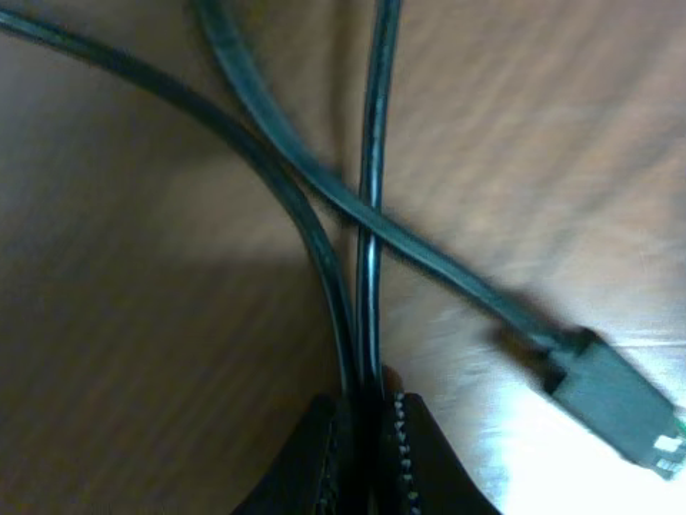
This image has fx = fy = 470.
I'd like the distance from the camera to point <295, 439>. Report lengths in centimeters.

7.4

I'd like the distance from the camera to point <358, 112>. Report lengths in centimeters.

10.0

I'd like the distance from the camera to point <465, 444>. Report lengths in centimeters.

9.5

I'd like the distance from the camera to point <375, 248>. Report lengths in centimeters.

9.6

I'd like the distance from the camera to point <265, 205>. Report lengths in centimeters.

10.0

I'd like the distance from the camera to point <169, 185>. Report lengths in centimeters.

10.2

